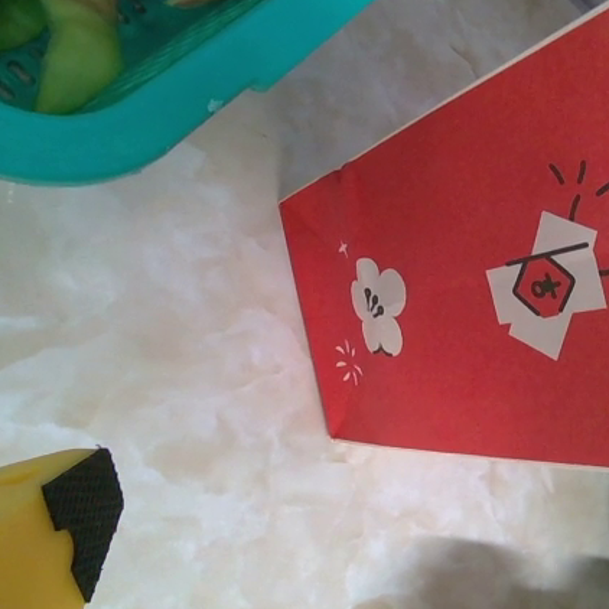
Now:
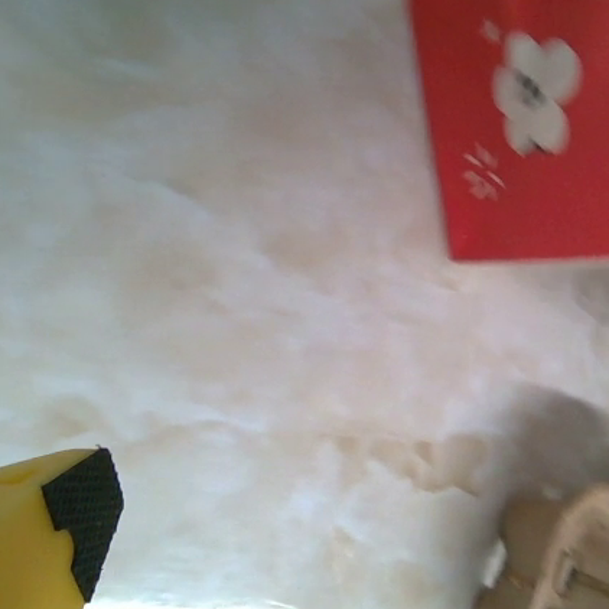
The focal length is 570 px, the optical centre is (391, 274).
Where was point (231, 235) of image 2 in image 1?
[121, 456]
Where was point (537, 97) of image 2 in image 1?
[381, 311]
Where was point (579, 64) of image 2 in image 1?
[408, 290]
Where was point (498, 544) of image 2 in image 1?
out of view
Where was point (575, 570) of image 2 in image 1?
out of view
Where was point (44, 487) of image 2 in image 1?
on the gripper
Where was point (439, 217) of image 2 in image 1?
[324, 398]
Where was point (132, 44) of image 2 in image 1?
[18, 300]
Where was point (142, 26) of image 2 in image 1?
[27, 283]
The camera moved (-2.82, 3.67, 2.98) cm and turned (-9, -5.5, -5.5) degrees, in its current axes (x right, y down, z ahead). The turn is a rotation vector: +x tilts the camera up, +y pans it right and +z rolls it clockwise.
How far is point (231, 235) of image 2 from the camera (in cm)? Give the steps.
In image 1: (121, 456)
Lens distortion: small
With the camera's turn undone = (121, 456) rotated by (9, 5.5, 5.5) degrees = (182, 334)
Disparity in y = 334 - 235 = 99 px
Pixels from centre = 334 - 274 = 60 px
Depth = (focal length * move down - pixels from centre * move ahead) / disparity = (570 * 3.67 - 60 * 2.98) / 99 = (2091.9 - 178.8) / 99 = 1913.1 / 99 = 19.3 cm
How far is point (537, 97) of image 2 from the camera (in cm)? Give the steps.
In image 1: (381, 311)
Lens distortion: small
With the camera's turn undone = (381, 311) rotated by (9, 5.5, 5.5) degrees = (437, 223)
Disparity in y = 223 - 97 = 126 px
Pixels from centre = 223 - 274 = -51 px
Depth = (focal length * move down - pixels from centre * move ahead) / disparity = (570 * 3.67 - (-51) * 2.98) / 126 = (2091.9 - (-151.98)) / 126 = 2243.88 / 126 = 17.8 cm
